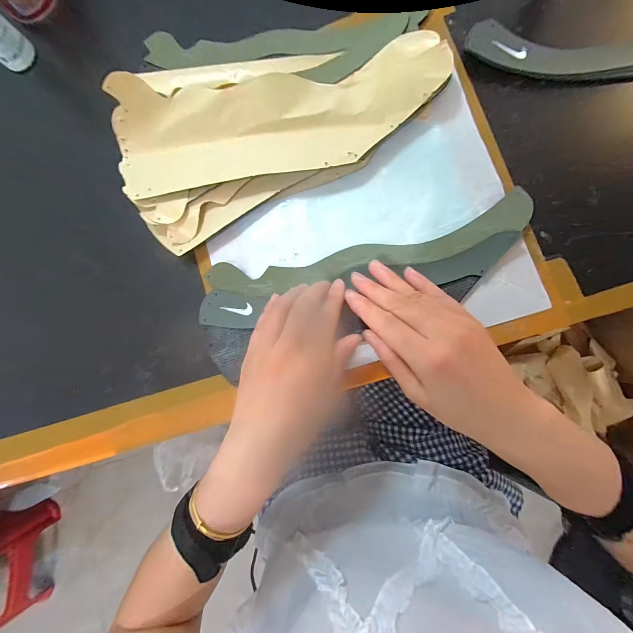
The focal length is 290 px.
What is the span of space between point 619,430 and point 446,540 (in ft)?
2.584

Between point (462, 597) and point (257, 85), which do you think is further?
point (257, 85)

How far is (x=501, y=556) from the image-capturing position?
247mm

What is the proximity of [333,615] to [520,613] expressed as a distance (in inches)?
5.15

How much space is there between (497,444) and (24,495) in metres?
1.690

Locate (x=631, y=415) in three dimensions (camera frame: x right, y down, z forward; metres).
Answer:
(0.751, 0.236, 0.702)

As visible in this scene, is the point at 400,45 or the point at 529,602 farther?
the point at 400,45

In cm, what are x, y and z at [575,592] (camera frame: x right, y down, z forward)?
(18.4, 19.6, 20.9)

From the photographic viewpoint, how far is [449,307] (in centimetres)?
21.9

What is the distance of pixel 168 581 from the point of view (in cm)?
24.6

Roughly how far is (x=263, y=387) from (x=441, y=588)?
20.6 cm

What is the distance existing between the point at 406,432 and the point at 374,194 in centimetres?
30.5

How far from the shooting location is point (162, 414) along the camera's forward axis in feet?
0.896

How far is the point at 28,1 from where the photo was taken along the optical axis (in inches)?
12.87

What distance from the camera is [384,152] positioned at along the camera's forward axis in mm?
275

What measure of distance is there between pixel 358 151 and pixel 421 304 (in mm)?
147

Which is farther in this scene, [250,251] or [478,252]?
[250,251]

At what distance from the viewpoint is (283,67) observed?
0.961ft

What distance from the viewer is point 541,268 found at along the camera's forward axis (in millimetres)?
251

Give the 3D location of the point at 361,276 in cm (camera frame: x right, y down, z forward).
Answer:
(3.7, -3.3, 24.2)

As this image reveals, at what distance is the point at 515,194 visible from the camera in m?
0.252
